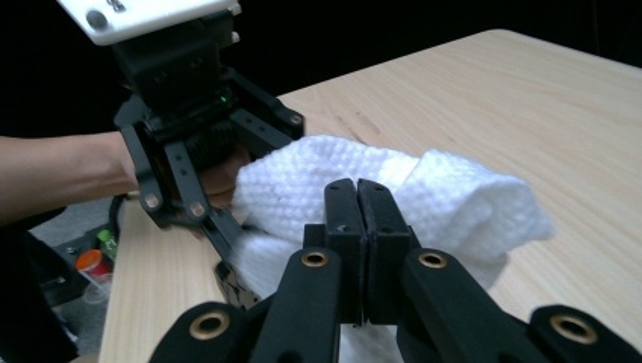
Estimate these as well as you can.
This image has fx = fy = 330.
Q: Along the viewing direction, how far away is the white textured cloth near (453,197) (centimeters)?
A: 8.5 cm
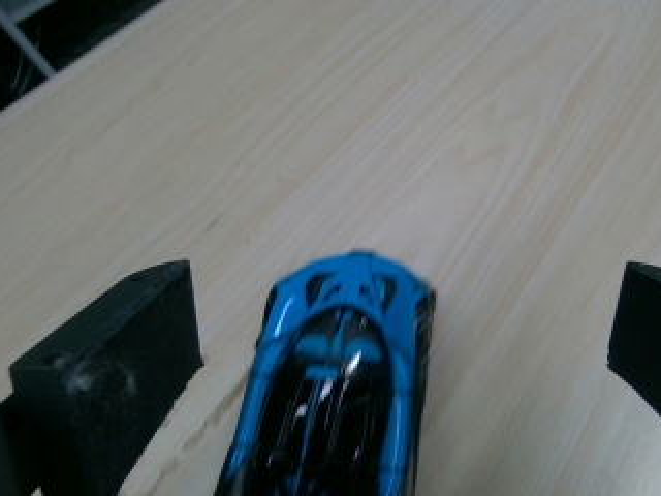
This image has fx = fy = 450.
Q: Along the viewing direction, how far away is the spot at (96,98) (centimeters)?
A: 36.4 cm
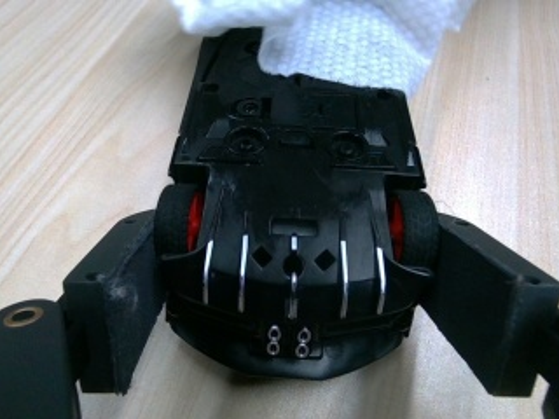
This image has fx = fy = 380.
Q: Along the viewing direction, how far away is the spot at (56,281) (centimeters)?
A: 12.0 cm
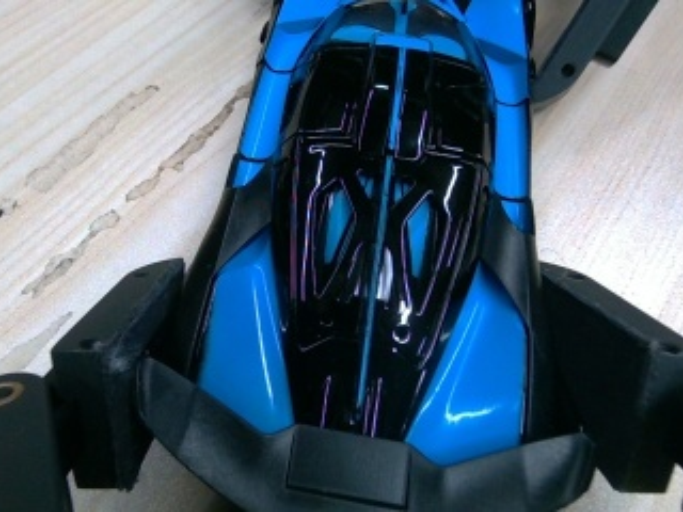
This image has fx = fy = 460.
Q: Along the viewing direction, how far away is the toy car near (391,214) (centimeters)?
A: 7.2 cm
